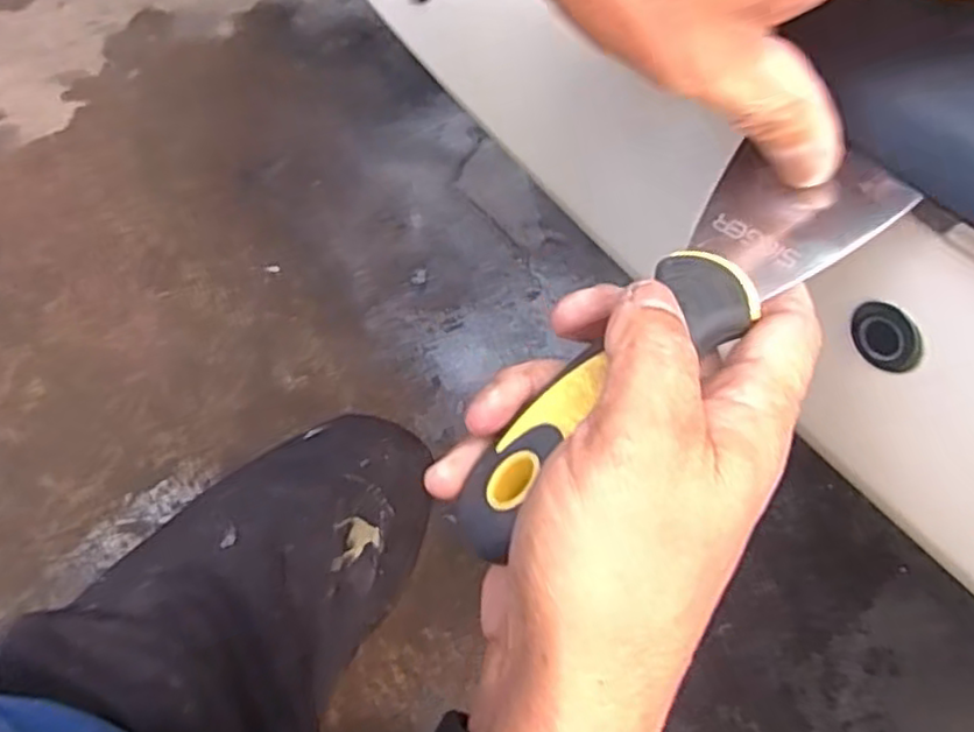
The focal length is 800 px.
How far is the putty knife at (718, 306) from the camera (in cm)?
24.5
